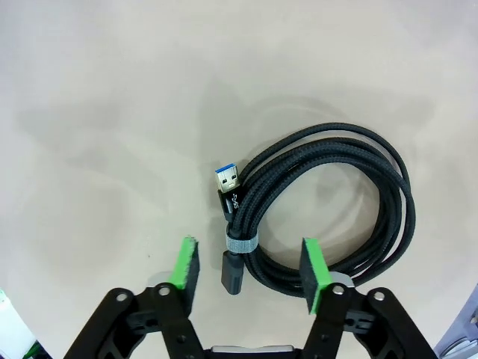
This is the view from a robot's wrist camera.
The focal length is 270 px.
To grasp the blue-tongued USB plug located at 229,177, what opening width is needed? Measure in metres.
0.013 metres
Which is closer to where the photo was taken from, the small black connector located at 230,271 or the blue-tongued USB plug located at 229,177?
the blue-tongued USB plug
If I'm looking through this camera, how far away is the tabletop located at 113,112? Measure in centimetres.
14.7 centimetres
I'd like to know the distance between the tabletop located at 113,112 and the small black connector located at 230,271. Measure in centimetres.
12.4 centimetres
